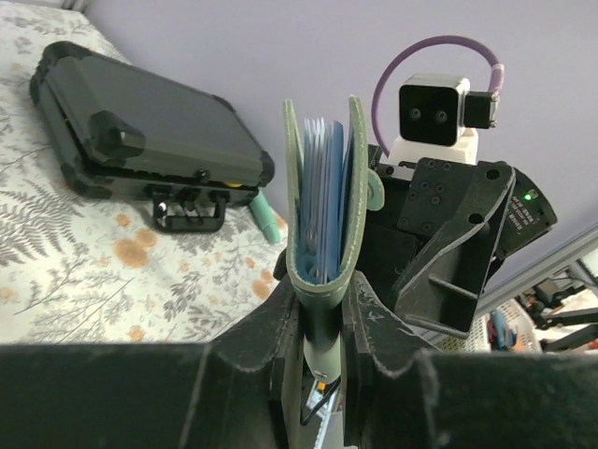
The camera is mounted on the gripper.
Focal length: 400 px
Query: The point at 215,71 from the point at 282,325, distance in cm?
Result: 82.6 cm
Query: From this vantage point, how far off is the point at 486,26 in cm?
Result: 65.9 cm
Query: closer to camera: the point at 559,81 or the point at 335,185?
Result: The point at 335,185
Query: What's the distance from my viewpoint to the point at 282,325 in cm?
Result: 9.0 cm
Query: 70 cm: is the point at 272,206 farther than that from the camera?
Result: Yes
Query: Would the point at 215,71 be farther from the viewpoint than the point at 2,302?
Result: Yes
